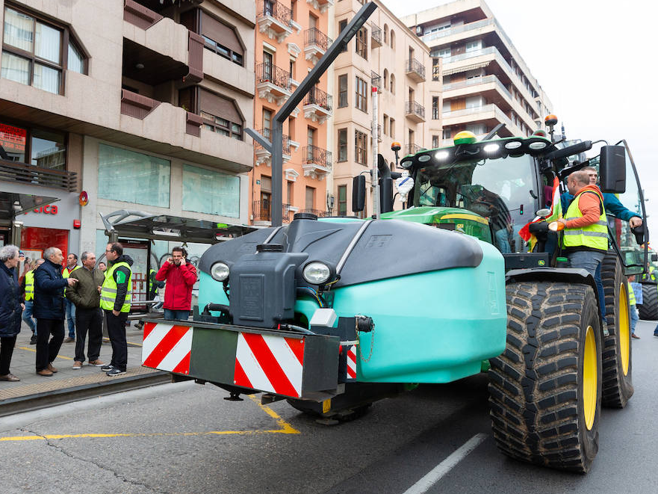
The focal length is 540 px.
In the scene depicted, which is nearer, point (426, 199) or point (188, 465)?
point (188, 465)

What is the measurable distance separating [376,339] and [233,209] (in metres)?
20.0

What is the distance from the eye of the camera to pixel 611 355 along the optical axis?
5.50 meters

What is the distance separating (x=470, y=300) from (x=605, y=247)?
105 inches

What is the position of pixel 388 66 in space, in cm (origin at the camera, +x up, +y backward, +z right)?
(1166, -3495, 377)

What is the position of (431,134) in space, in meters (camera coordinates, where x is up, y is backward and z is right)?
(8.62, -41.54, 7.72)

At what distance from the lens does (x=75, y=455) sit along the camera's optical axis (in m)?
4.43

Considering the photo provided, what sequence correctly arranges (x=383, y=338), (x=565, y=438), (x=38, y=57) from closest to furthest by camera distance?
(x=383, y=338) < (x=565, y=438) < (x=38, y=57)

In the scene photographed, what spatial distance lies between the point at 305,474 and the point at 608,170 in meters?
3.60

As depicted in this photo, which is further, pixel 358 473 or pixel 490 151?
pixel 490 151

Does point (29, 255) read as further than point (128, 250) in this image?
No

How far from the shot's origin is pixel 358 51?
31.2m

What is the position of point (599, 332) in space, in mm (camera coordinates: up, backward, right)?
(-689, -4595, 2194)

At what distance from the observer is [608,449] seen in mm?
4717

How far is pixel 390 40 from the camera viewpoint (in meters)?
35.6

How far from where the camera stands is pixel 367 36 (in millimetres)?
32591

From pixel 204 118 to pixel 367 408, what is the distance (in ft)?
56.2

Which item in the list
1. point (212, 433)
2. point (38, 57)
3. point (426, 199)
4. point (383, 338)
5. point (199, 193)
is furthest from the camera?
point (199, 193)

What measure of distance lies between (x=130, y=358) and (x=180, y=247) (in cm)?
300

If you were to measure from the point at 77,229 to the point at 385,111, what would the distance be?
2305 centimetres

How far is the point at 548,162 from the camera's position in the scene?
5.95 metres

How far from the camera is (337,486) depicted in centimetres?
381

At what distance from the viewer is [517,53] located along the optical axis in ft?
195
